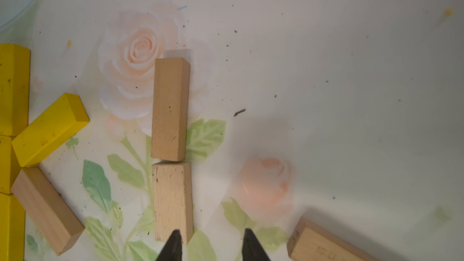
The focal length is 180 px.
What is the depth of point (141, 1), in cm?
16.1
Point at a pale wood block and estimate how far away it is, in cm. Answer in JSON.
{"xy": [60, 226], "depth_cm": 18.2}
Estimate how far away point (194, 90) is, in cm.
15.2
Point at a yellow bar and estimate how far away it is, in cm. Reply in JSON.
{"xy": [12, 55], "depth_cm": 18.9}
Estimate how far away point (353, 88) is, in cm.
12.3
